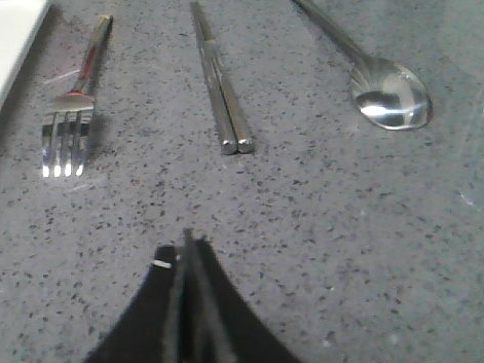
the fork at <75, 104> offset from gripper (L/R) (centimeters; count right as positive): -5.3
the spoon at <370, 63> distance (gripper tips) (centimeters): 21.6
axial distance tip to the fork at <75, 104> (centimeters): 13.7
